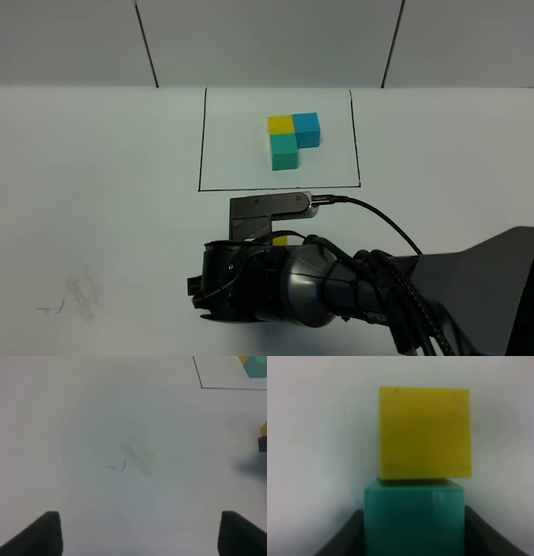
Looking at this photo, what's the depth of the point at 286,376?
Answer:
~14.4 centimeters
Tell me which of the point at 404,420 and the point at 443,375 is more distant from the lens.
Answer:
the point at 443,375
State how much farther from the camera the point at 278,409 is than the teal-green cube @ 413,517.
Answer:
~3.9 centimeters
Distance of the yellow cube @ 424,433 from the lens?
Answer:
~10.6 centimeters
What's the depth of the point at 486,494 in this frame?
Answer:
~14.3 centimeters
